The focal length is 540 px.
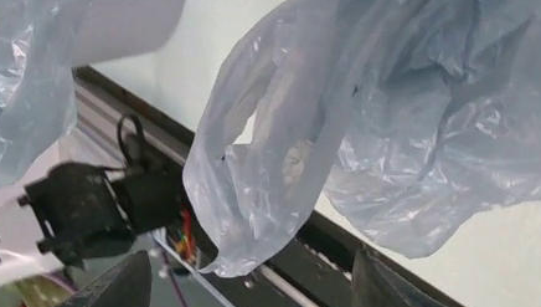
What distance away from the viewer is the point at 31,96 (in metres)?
0.124

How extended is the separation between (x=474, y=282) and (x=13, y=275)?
14.38 inches

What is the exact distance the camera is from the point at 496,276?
0.319m

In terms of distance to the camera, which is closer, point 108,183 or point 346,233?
point 346,233

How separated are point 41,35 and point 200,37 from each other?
1.246 feet

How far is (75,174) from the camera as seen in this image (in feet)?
1.603

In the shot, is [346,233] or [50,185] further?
[50,185]

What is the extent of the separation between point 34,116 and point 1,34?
0.019 meters

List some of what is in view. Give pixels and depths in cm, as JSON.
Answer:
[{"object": "hanging bag", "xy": [421, 95], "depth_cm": 17.0}]

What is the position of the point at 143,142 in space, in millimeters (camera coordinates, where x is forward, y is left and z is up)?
(588, 140, 12)

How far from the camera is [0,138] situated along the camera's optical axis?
122 millimetres

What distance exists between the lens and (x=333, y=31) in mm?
154

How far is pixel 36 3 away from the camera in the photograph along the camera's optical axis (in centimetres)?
11.9

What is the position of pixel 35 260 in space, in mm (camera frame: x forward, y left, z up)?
(445, 202, -91)

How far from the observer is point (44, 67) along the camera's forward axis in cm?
12.4

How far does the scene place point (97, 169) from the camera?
1.653 feet

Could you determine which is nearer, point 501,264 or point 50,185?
point 501,264

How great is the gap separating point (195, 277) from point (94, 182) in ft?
0.535
